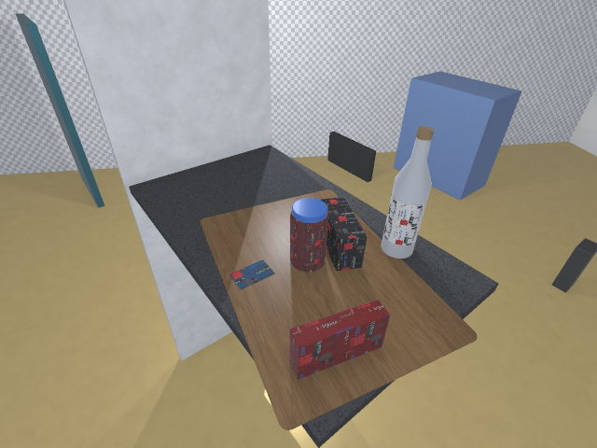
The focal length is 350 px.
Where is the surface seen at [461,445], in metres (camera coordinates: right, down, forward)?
(0.631, 0.859, 1.355)

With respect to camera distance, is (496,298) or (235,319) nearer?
(235,319)

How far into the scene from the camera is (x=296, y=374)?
1.909ft

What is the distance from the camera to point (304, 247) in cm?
73.2

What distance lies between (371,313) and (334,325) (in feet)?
0.225

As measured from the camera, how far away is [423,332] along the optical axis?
0.658 meters

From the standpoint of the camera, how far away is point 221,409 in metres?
1.449

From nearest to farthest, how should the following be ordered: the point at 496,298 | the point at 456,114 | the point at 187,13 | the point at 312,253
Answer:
the point at 312,253
the point at 187,13
the point at 496,298
the point at 456,114

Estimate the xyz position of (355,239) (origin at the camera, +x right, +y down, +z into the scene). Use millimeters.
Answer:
(121, 33, 738)

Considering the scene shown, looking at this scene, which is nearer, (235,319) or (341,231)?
(235,319)

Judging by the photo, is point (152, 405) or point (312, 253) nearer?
point (312, 253)

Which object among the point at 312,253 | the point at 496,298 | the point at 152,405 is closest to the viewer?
the point at 312,253

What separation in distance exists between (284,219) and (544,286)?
73.88 inches

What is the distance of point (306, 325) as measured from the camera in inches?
21.96

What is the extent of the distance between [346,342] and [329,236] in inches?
11.24

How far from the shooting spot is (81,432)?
1.368m

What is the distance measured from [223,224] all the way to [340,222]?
320 millimetres

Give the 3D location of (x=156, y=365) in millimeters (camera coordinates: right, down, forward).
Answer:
(-651, 647, 1600)

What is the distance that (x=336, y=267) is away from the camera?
778mm

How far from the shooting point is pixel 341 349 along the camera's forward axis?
579 mm

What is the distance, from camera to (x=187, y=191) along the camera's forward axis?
1.046m

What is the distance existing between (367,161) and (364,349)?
2427 millimetres

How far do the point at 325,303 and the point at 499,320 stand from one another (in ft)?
5.076
